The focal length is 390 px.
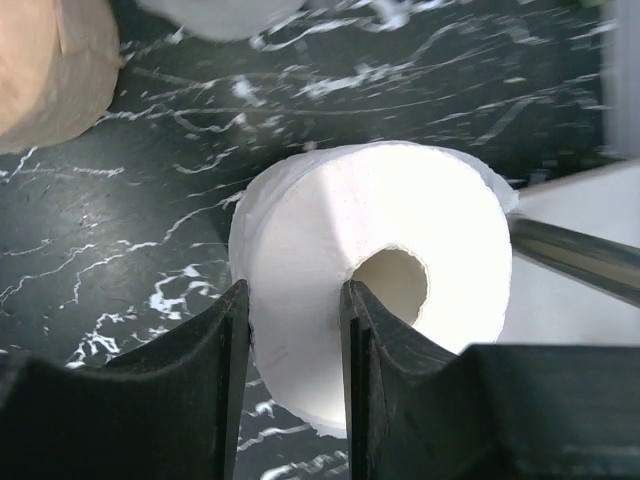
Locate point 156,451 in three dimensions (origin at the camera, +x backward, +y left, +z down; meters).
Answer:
(-0.058, 0.024, 0.031)

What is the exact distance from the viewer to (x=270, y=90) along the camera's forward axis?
0.25 m

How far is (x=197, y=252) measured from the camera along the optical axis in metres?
0.27

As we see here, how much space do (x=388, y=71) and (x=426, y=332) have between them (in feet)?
0.63

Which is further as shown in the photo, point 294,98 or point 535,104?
point 535,104

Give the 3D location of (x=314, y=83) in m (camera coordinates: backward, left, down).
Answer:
(-0.257, 0.004, -0.105)

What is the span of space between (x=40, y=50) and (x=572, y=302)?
33.1cm

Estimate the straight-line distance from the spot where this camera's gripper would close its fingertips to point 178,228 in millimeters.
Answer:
141

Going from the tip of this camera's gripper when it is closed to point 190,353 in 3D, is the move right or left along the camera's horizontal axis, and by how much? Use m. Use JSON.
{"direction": "left", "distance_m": 0.017}

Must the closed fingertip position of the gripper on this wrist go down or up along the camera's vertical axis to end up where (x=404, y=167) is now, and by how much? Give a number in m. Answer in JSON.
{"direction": "up", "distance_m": 0.042}

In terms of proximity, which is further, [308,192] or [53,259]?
[53,259]

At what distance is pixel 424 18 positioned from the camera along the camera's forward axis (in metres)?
0.26

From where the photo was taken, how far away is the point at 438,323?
14.9cm

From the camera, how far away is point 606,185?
10.31 inches

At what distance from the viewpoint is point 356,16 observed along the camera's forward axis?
0.829 feet

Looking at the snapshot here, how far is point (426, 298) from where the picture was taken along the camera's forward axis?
0.474 ft

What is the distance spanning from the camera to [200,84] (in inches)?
9.43

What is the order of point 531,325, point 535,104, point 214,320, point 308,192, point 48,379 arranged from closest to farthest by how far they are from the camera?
point 48,379 → point 214,320 → point 308,192 → point 531,325 → point 535,104

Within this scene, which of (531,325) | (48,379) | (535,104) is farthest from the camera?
(535,104)

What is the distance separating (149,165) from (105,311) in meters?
0.10

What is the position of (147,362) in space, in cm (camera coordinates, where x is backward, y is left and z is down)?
(-7.0, 3.1, 2.1)

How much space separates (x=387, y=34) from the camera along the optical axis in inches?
10.26

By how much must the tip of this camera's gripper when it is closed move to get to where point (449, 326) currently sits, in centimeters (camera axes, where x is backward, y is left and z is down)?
(-0.2, -5.8, 1.5)

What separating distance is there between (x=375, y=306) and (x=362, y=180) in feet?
0.14

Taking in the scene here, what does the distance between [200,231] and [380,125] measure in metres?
0.14

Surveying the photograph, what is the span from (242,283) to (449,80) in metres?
0.23
